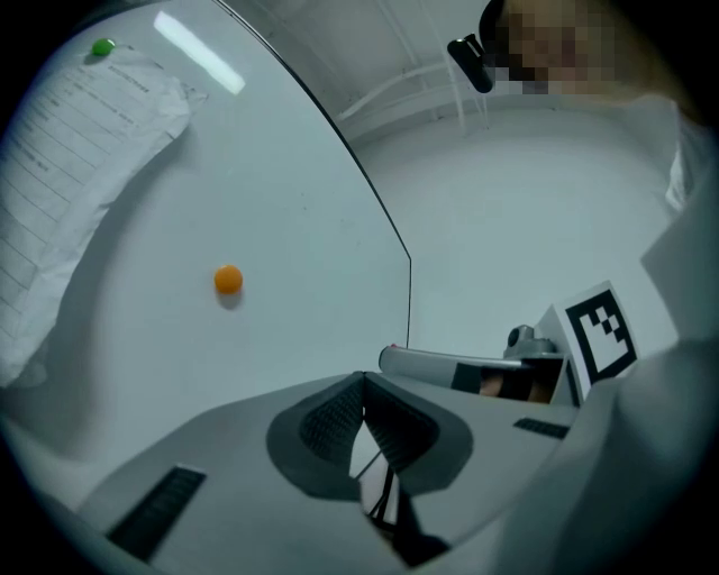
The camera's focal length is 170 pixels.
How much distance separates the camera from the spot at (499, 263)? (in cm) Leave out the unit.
72.0
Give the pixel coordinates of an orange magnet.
(228, 280)
